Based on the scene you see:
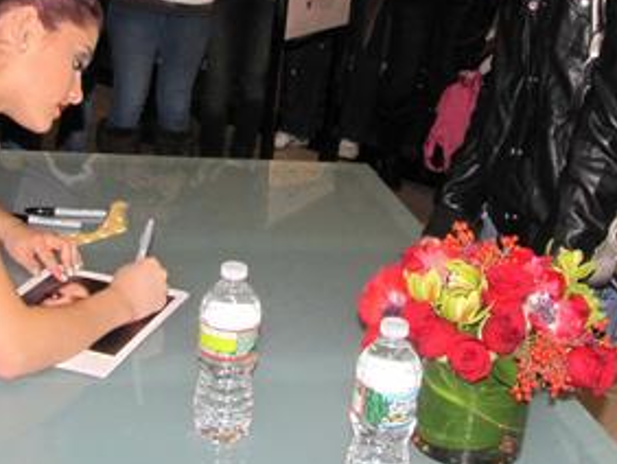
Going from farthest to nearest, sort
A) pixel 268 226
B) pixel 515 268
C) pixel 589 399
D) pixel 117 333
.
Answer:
pixel 589 399, pixel 268 226, pixel 117 333, pixel 515 268

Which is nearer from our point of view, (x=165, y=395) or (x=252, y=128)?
(x=165, y=395)

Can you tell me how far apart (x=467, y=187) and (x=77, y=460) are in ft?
3.56

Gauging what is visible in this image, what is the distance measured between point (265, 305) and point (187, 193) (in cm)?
51

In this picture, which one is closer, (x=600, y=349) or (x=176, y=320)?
(x=600, y=349)

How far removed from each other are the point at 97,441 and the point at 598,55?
95 centimetres

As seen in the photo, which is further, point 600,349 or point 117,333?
point 117,333

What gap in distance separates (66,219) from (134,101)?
5.47ft

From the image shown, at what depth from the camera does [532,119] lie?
184 centimetres

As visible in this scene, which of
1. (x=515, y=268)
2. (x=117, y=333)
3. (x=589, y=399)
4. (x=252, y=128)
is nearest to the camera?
(x=515, y=268)

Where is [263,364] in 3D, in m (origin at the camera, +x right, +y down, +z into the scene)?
(-0.06, 0.18, 1.47)

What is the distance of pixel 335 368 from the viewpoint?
4.87 ft

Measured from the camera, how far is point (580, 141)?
1658 millimetres

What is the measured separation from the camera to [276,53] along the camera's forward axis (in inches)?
138

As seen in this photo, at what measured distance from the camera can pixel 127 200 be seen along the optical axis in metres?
2.02

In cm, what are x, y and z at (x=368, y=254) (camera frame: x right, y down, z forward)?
(11, 4, 192)

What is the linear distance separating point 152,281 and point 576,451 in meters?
0.59

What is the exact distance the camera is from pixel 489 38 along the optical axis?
4.52 meters

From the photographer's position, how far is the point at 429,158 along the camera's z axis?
3826mm

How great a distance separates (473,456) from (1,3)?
0.86 meters

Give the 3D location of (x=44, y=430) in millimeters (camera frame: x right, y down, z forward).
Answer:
(-304, 227, 1251)

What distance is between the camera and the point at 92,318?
1421 mm

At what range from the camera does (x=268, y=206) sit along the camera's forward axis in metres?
2.09
